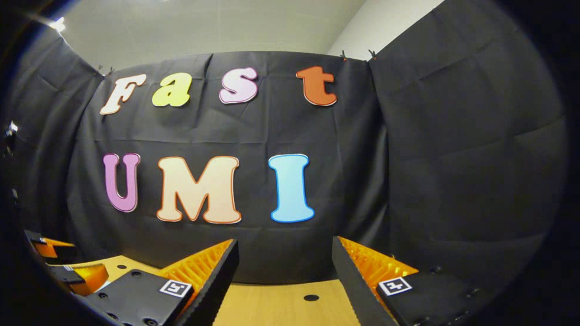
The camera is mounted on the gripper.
I'd like to know the distance between the spot at 290,66 and the black cloth wall @ 440,175.
=> 93.2 centimetres
Pick the farther one: the black cloth wall @ 440,175 or the spot at 354,167.
=> The spot at 354,167
Could you estimate how far the spot at 213,231 is from the camera?
=> 65.8 centimetres
Between the spot at 372,244 and the spot at 354,167, how far is it?
=> 43.0 centimetres
I'd like the distance from the camera to the spot at 372,244.
=> 76.4 centimetres
